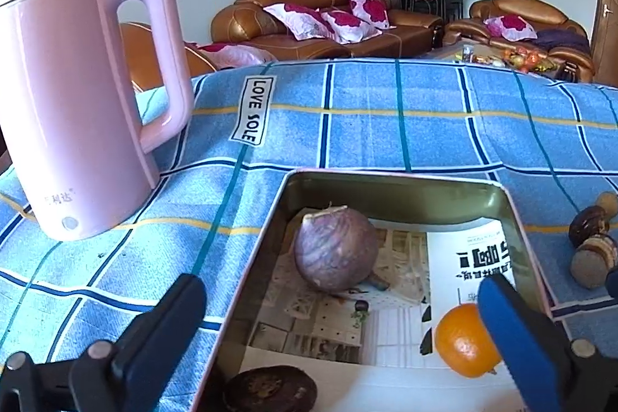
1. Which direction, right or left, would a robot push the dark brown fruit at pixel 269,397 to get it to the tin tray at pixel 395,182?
right
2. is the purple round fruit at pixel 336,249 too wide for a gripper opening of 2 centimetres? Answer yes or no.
yes
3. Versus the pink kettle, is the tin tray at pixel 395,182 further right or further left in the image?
right
